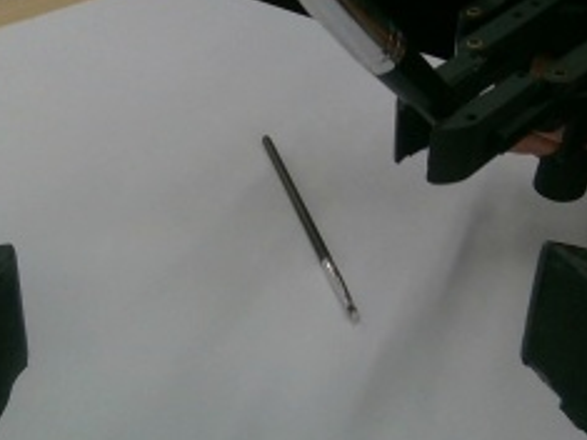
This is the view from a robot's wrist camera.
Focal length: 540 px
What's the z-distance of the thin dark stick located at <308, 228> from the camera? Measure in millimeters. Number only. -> 292
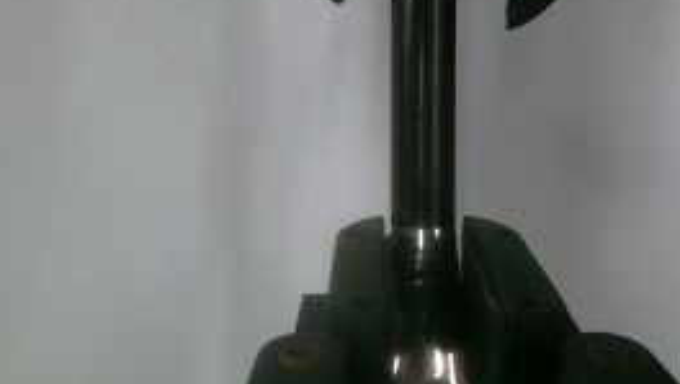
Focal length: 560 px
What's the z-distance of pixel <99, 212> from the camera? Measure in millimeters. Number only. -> 168
